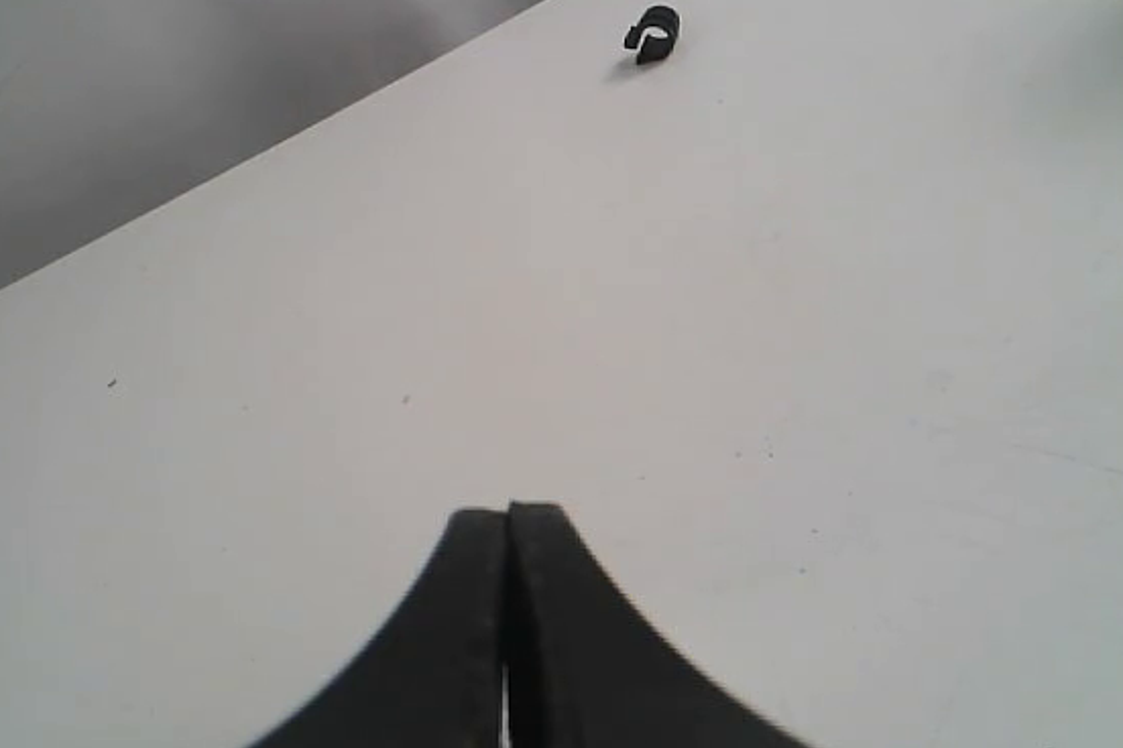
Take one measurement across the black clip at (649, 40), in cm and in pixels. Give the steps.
Actual size: about 2.9 cm
Endpoints: (635, 55), (676, 13)
Apparent size = sqrt((676 - 635)^2 + (55 - 13)^2) = 59 px
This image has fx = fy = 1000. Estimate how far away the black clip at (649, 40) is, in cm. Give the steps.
Depth = focal length * actual size / apparent size = 1000 * 2.9 / 59 = 49.2 cm
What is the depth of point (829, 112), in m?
0.425
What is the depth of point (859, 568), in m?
0.274
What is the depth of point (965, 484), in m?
0.277
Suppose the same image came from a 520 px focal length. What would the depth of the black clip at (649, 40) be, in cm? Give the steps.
Depth = focal length * actual size / apparent size = 520 * 2.9 / 59 = 25.6 cm
